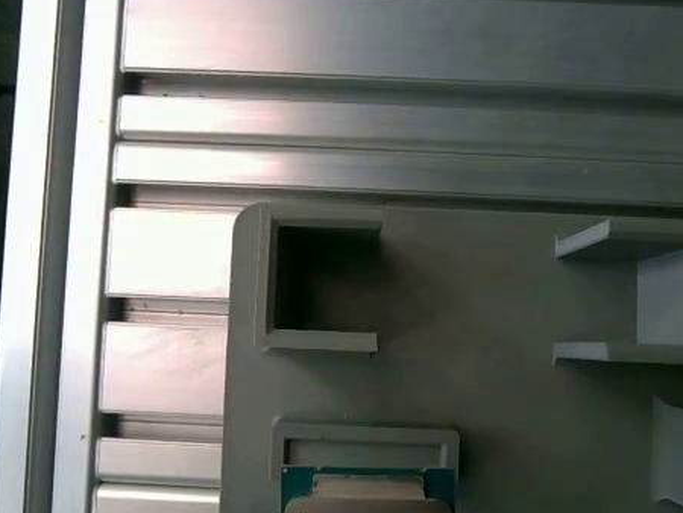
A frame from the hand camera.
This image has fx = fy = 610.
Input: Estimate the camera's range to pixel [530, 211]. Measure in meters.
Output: The distance from the camera to pixel [530, 211] comes out to 0.213 metres.
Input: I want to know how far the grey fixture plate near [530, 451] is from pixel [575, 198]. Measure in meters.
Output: The vector from the grey fixture plate near [530, 451] to pixel [575, 198] has a length of 0.088 metres.
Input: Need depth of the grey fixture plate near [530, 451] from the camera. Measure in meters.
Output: The depth of the grey fixture plate near [530, 451] is 0.195 metres.
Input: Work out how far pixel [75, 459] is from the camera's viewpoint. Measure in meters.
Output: The camera is separated from pixel [75, 459] by 0.200 metres.
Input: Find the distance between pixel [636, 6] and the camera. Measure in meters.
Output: Relative to the camera, pixel [636, 6] sits at a depth of 0.220 metres.
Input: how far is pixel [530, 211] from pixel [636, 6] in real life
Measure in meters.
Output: As the crow flies, pixel [636, 6] to pixel [530, 211] is 0.082 metres.
